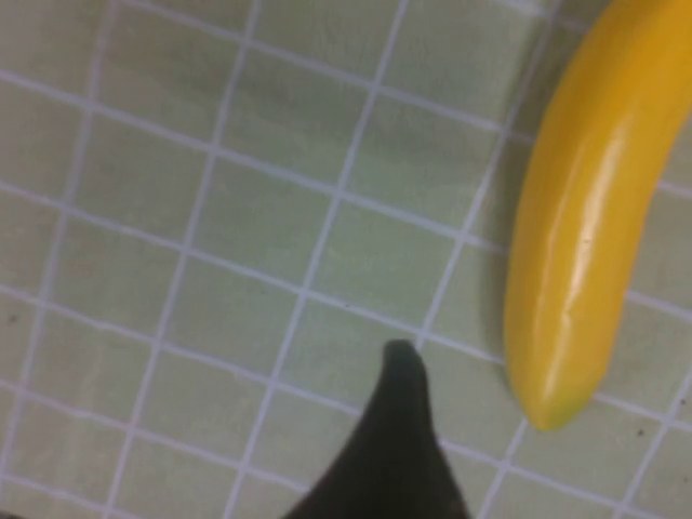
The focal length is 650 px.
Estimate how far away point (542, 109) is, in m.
0.214
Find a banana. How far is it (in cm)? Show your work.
Position in the image: (621, 103)
Opposite edges: (524, 185), (643, 223)
Apparent span = sqrt((643 - 524)^2 + (223 - 185)^2) = 125 px
Physical span: about 3.5 cm
Distance = focal length * physical span / apparent span = 650 * 3.5 / 125 = 18.2 cm
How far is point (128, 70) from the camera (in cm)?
22.4
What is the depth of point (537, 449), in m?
0.240
